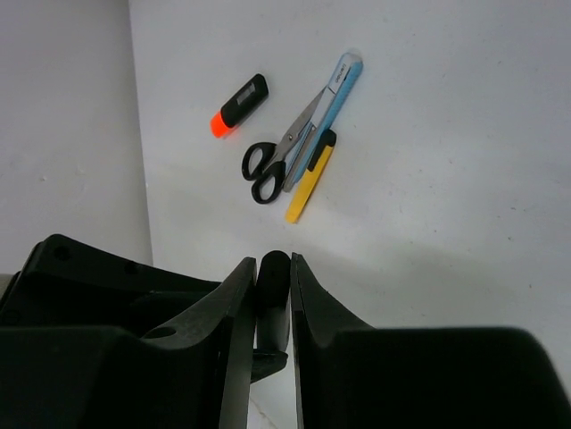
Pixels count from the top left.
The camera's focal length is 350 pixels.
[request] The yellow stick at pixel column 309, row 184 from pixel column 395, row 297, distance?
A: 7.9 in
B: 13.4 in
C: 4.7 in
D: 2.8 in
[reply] C
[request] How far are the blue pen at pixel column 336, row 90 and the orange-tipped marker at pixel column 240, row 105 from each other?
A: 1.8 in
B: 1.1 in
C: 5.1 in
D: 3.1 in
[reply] C
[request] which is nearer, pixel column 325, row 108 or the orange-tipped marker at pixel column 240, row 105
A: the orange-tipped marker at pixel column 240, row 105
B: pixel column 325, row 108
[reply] B
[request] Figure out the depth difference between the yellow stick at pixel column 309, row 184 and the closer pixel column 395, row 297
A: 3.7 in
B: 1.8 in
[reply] B
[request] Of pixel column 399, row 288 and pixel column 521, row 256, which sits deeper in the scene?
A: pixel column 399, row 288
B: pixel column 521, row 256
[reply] A
